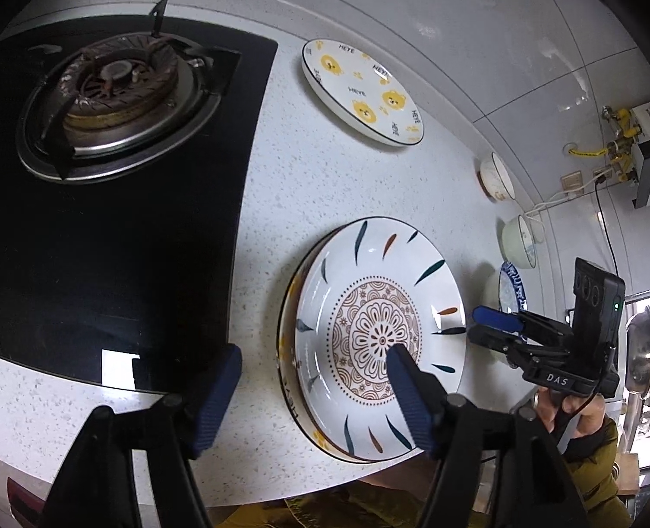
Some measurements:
Can you tell if point (168, 137) is more than 7.6 centimeters away from the camera? (Y/N) -> Y
Locate the bear-print plate and estimate the distance from the camera (cm). -> (361, 90), 31.9 centimeters
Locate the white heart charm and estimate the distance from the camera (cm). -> not in this picture
What depth does the camera see point (290, 356) at? (Unit: cm) Just the number. -> 14.6
